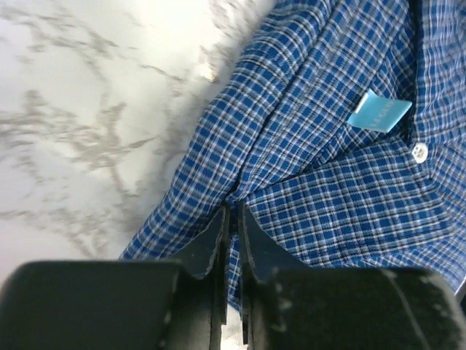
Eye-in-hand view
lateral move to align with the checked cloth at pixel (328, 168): Right by 4.7 centimetres
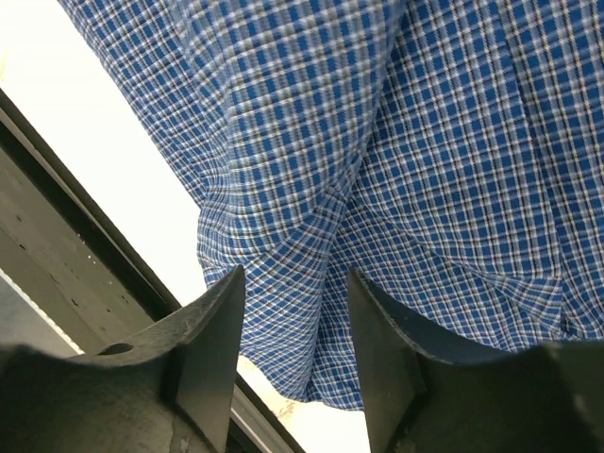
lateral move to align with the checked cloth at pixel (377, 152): Right by 3.7 centimetres
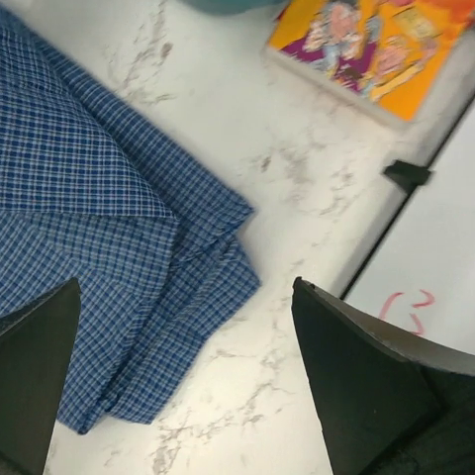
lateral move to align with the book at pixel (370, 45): Right by 14.5 centimetres
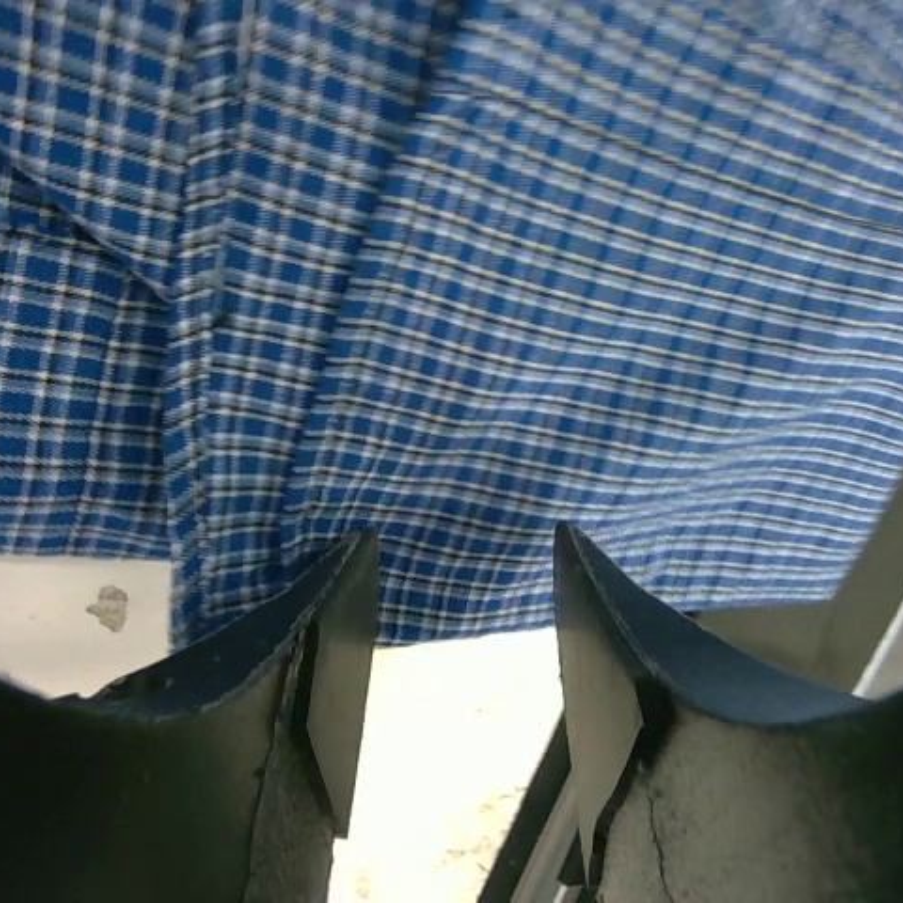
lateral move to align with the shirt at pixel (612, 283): Right by 3.0 centimetres
